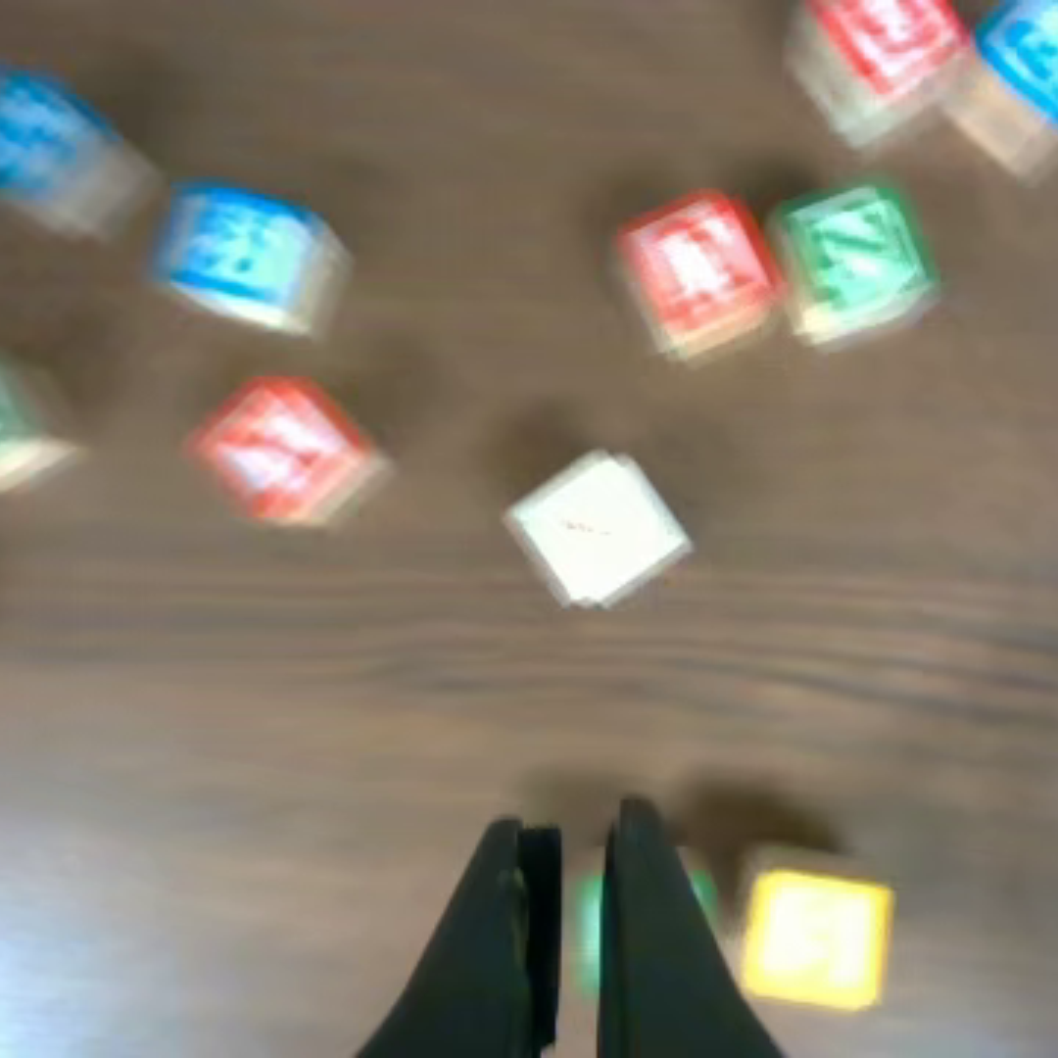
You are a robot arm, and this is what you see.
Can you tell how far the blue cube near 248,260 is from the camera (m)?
0.27 m or so.
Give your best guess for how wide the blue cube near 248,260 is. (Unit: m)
That'd be about 0.04 m.
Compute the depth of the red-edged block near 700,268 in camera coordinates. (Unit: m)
The camera is 0.26 m from the red-edged block near 700,268.
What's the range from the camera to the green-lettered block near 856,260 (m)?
Close to 0.26 m.
